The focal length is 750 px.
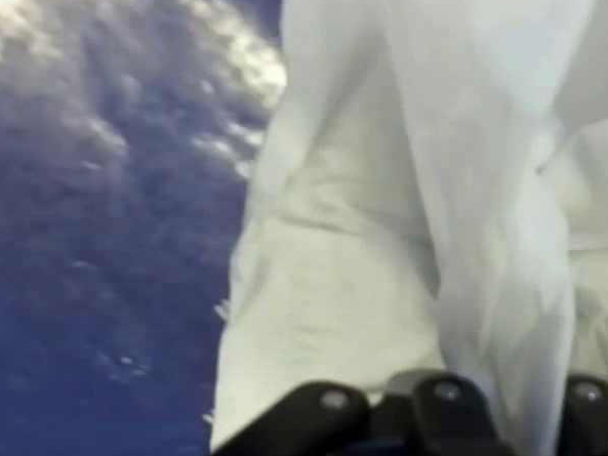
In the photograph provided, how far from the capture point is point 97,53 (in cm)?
15.1

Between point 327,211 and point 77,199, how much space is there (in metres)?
0.054

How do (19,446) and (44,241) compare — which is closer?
(44,241)

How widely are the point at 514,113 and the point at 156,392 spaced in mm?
117

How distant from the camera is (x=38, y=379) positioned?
0.193m

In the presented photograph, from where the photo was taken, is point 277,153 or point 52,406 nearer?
point 277,153

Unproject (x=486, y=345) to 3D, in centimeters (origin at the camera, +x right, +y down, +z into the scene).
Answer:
(3.4, 2.2, 13.5)

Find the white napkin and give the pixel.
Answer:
(342, 295)

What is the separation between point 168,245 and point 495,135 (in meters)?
0.079

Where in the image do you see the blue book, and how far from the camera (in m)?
[25, 244], 0.171 m

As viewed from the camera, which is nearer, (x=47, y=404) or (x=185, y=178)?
(x=185, y=178)

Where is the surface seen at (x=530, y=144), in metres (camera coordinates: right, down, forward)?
(0.041, -0.015, 0.135)

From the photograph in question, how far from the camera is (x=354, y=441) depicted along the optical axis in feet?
0.392

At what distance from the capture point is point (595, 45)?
0.187 meters

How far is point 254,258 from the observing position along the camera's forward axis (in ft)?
0.572

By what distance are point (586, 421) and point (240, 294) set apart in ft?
0.286

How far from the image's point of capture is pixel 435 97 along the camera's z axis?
141 mm

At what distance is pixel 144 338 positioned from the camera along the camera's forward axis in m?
0.188

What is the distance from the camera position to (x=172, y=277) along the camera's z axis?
0.178m
